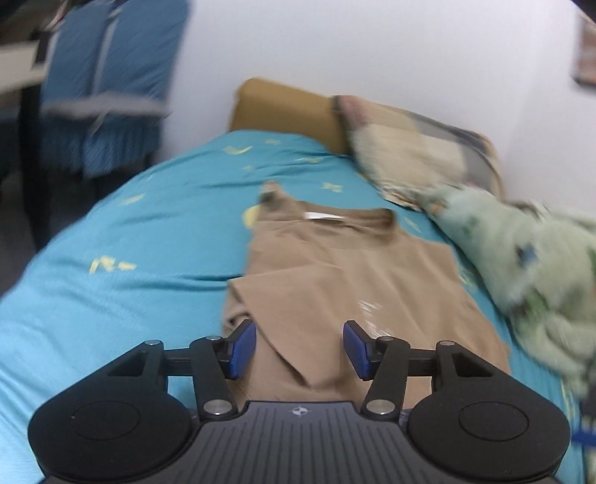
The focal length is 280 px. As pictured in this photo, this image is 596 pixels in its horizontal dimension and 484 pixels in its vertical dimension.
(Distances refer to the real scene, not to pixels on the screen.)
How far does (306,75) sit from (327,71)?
7.7cm

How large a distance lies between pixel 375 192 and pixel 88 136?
784 millimetres

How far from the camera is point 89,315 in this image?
15.1 centimetres

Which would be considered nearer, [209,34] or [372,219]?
[372,219]

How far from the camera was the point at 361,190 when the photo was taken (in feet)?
1.90

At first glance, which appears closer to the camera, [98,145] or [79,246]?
[79,246]

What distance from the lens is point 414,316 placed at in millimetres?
249

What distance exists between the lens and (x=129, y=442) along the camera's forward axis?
1.57 inches

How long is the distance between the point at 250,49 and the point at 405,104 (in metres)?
0.61

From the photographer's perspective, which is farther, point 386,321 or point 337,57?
point 337,57

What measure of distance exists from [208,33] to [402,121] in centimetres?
79.1

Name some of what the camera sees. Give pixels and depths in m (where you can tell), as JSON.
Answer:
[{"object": "blue covered chair", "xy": [112, 82], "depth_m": 0.754}, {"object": "tan headboard", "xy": [283, 108], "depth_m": 0.784}, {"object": "turquoise bed sheet", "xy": [130, 242], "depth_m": 0.226}, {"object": "tan T-shirt", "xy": [335, 272]}]

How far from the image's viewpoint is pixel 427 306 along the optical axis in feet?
0.87

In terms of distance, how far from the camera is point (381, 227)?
1.205 ft

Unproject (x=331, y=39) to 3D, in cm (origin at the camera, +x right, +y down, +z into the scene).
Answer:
(11.1, -78.5, 76.0)

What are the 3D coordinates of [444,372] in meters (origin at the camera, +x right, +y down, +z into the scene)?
(0.045, 0.036, 0.073)

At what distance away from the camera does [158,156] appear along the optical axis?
101.7 centimetres

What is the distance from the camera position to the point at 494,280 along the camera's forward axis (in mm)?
393
